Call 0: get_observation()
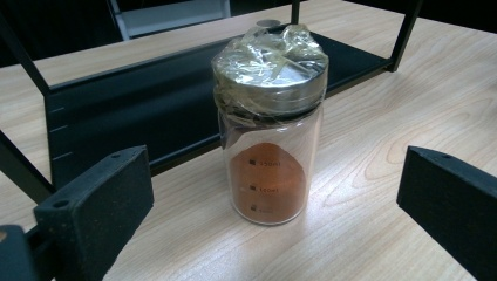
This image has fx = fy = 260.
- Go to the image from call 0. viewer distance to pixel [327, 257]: 5.2 inches
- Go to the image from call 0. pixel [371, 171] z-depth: 7.0 inches
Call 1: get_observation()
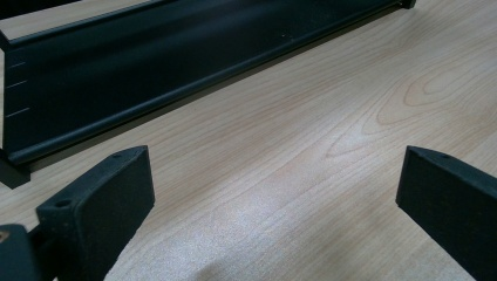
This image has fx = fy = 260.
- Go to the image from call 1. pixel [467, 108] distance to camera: 6.6 inches
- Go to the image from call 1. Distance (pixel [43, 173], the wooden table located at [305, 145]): 6.3 inches
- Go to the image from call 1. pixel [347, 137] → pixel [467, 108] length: 3.4 inches
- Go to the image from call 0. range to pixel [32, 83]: 11.5 inches
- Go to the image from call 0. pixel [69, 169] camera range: 6.6 inches
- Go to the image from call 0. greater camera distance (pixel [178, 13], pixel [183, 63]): pixel [178, 13]
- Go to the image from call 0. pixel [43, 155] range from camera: 7.8 inches
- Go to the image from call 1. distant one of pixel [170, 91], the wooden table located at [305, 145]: pixel [170, 91]
